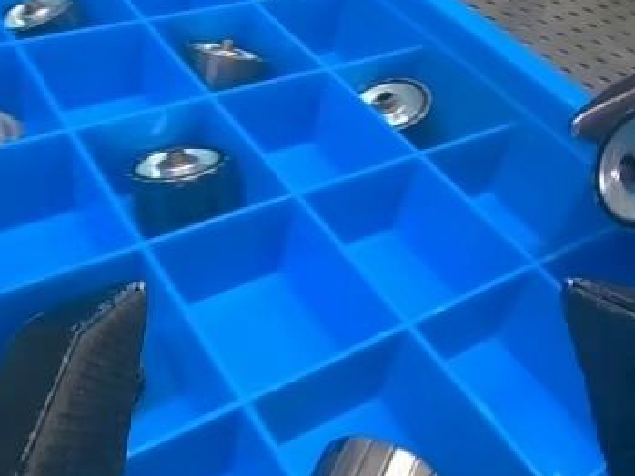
closer to camera (the point at column 248, row 160 vs the point at column 493, row 124): The point at column 248, row 160.
camera depth of the point at column 441, row 151: 25.8 cm.
more remote of the point at column 26, row 220 and the point at column 470, row 29: The point at column 470, row 29.
depth at the point at column 443, row 138: 29.9 cm.
the point at column 444, row 411 depth (from camera): 19.1 cm.
3D dist the point at column 444, row 411 to the point at column 26, row 220: 14.9 cm.
